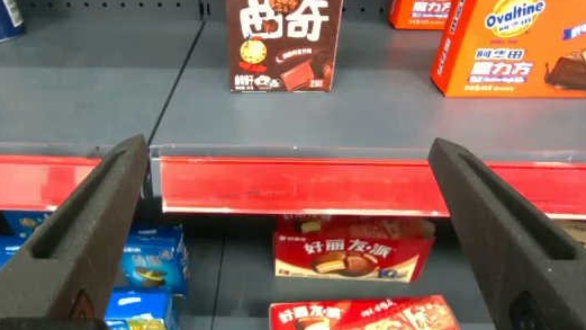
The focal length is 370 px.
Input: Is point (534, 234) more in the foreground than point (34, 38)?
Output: Yep.
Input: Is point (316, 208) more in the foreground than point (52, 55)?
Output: Yep.
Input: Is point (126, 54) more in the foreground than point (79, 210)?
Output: Nope.
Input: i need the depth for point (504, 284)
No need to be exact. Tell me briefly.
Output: Point (504, 284) sits about 3 inches away.
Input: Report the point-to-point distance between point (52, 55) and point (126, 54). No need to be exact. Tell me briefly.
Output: Best guess: 3 inches.
